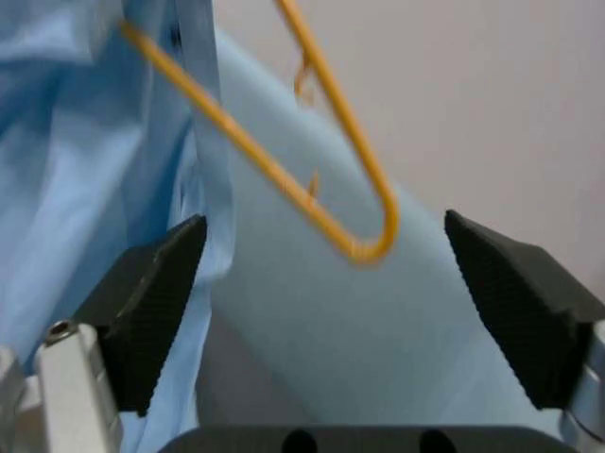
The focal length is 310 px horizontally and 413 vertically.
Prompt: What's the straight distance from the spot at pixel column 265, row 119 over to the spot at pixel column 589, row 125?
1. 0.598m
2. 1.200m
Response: 1. 0.598m

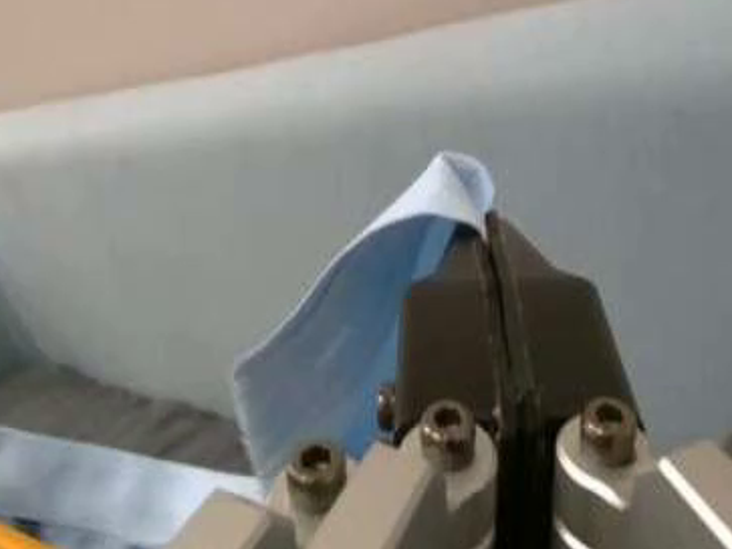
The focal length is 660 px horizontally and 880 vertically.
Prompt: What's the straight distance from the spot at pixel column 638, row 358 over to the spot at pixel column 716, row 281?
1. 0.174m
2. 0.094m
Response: 2. 0.094m

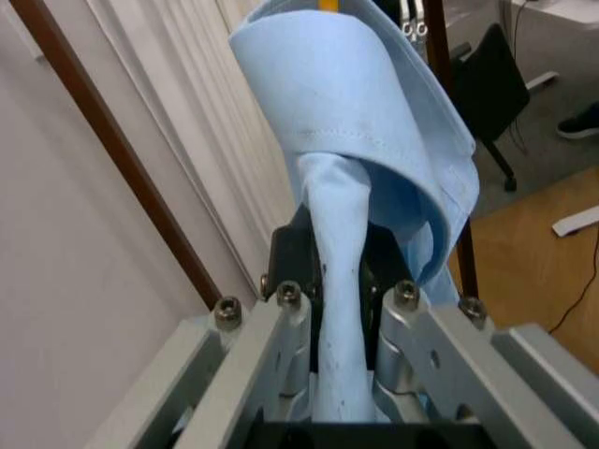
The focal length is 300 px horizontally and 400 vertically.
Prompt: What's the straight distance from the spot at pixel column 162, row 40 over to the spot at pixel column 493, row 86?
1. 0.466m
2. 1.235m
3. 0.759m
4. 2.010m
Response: 2. 1.235m

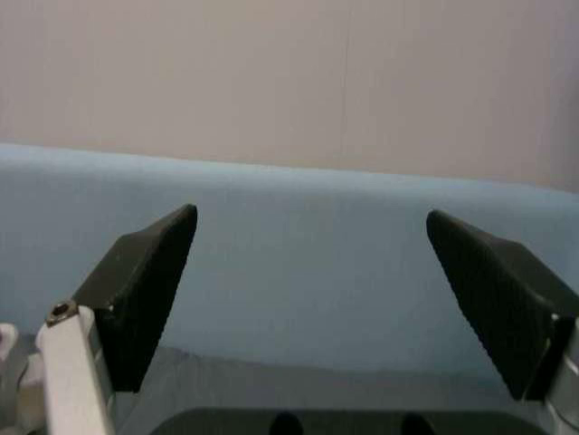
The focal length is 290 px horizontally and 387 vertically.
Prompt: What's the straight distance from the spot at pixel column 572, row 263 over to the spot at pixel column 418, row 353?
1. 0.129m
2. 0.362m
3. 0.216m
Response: 3. 0.216m

